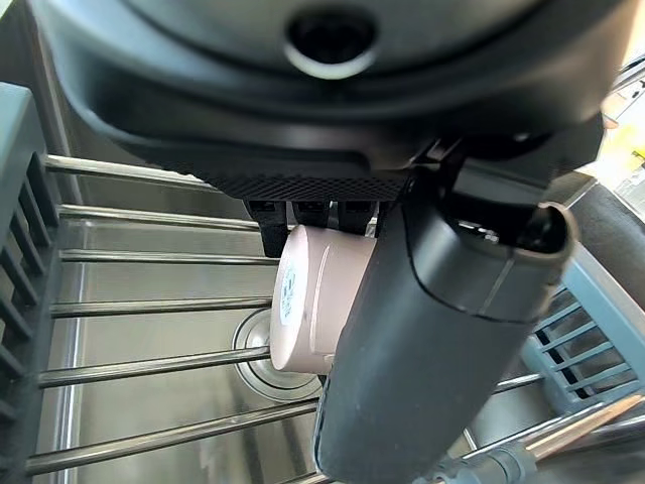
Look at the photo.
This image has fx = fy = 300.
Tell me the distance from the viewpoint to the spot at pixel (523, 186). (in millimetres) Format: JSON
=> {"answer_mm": 66}
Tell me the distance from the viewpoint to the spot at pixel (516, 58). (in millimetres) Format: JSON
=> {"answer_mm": 46}
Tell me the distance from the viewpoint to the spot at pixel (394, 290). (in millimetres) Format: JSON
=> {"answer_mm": 74}
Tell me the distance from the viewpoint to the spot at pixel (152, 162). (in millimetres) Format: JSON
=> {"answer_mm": 68}
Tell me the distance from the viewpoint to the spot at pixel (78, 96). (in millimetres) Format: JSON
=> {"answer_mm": 53}
